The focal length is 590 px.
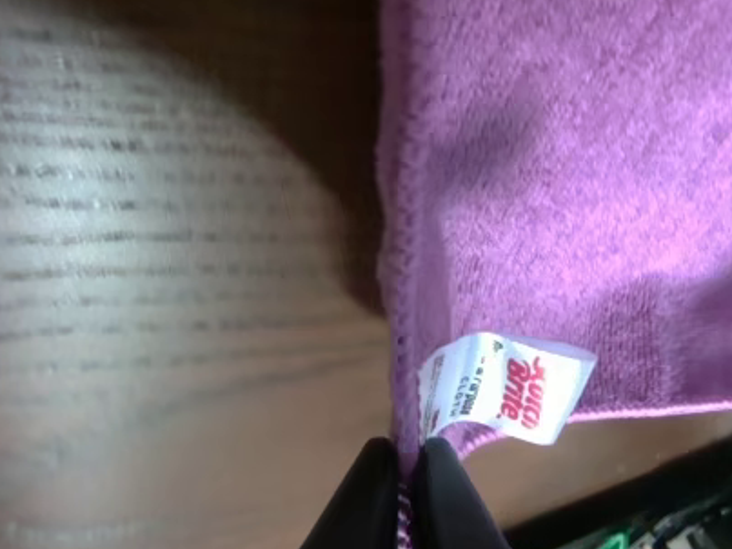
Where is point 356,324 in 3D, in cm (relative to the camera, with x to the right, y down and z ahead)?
(-0.2, 1.2, 14.0)

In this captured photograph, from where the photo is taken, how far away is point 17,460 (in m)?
0.127

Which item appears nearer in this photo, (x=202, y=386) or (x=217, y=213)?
(x=217, y=213)

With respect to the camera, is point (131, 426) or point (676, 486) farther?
point (676, 486)

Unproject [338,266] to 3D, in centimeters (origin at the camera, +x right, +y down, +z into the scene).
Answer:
(-0.5, -0.2, 12.3)

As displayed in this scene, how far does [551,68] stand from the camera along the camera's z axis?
101mm

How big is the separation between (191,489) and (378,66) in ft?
0.417

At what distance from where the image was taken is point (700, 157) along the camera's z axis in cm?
13.3

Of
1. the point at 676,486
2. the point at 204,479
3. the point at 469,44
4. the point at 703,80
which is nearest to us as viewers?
the point at 469,44

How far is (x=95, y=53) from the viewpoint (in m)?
0.076

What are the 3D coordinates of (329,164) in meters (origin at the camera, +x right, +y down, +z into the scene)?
(-0.006, -0.019, 0.103)

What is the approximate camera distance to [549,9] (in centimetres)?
9.3

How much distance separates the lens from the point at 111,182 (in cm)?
9.0

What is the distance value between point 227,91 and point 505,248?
7.0cm

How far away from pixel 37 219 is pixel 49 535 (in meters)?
0.101

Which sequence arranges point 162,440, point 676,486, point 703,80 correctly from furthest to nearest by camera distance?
1. point 676,486
2. point 162,440
3. point 703,80

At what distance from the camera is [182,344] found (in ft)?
0.400

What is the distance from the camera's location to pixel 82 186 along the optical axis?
0.291 ft

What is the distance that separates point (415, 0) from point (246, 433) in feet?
0.373

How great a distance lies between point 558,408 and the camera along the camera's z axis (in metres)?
0.167

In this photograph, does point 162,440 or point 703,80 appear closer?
point 703,80

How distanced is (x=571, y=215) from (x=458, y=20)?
58mm
